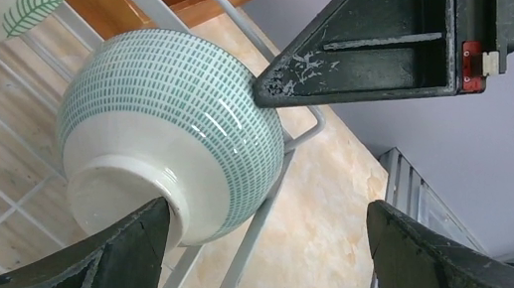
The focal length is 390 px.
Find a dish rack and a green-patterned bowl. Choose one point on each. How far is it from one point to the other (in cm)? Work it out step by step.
Dish rack: at (8, 190), depth ≈ 22.3 cm
Green-patterned bowl: at (160, 119), depth ≈ 14.7 cm
Gap across the image ≈ 11.5 cm
Depth gap = 22.3 − 14.7 = 7.6 cm
Distance = √(gap across the image² + depth gap²) = √(11.5² + 7.6²) = 13.8 cm
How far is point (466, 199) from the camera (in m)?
0.63
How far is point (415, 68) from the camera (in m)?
0.17
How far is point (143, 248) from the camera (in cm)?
11.9
